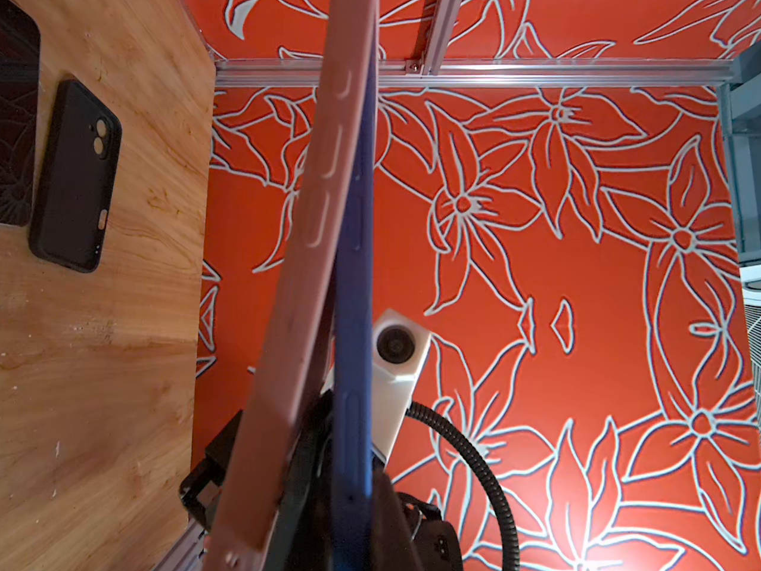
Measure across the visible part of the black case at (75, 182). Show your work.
Actual size ≈ 15.3 cm
Opposite edges: (61, 264), (92, 94)
Apparent size = √((92 - 61)² + (264 - 94)²) = 173 px
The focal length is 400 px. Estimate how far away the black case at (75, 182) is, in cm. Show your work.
Distance from the camera = focal length × actual size / apparent size = 400 × 15.3 / 173 = 35.4 cm
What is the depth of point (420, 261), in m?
0.727
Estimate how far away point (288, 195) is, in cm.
75.5
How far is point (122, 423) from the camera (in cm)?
43.7
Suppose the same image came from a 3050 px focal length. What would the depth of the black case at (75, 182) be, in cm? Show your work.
Distance from the camera = focal length × actual size / apparent size = 3050 × 15.3 / 173 = 269.7 cm
